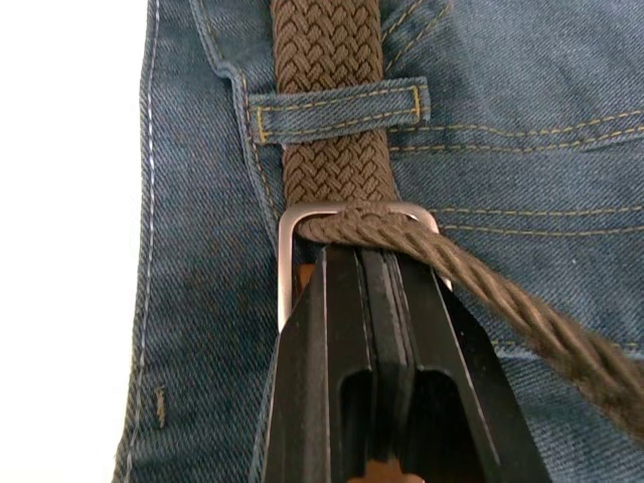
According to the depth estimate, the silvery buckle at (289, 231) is 9.6 cm from the camera.
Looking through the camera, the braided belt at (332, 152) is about 10.7 cm away.
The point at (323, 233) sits 9.2 cm from the camera.
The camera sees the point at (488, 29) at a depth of 13.1 cm.
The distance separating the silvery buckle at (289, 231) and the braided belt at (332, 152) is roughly 2.7 cm.
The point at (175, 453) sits 8.6 cm from the camera.
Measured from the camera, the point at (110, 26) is 13.3 cm away.
